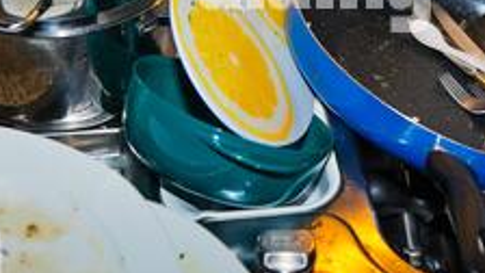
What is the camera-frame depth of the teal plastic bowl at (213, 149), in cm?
74.1
